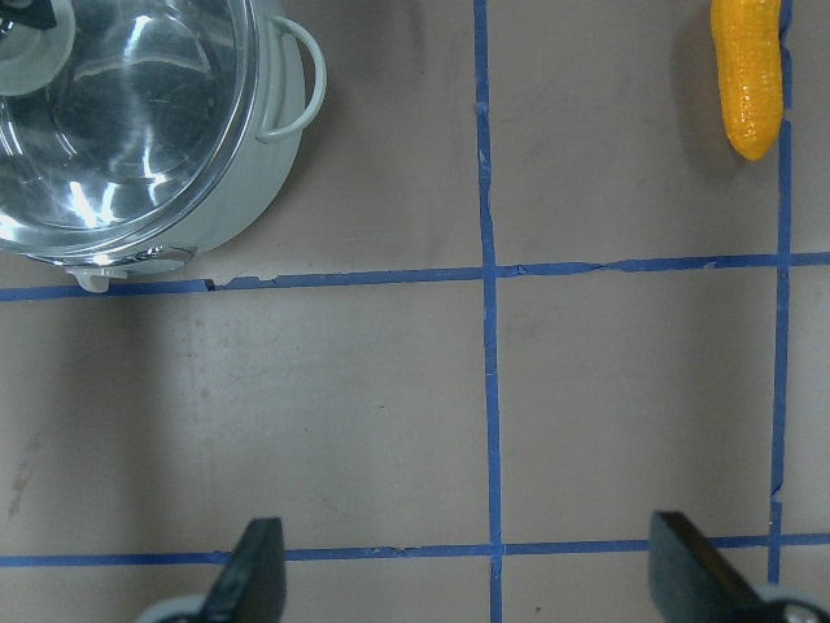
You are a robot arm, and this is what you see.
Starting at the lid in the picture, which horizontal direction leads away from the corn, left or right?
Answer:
left
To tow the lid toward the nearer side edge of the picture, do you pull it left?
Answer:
yes
